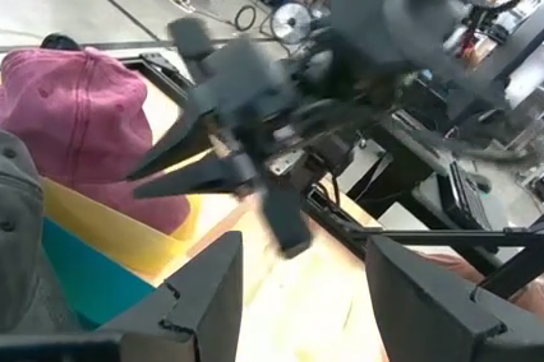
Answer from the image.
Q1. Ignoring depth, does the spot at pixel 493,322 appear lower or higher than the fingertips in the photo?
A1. Lower

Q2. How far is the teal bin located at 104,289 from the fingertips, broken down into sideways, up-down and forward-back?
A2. 152 millimetres to the left; 148 millimetres down; 194 millimetres forward

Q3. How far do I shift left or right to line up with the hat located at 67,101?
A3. 192 millimetres to the left

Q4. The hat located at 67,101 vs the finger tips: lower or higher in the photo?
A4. Higher

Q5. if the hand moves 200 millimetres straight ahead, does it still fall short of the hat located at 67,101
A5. Yep

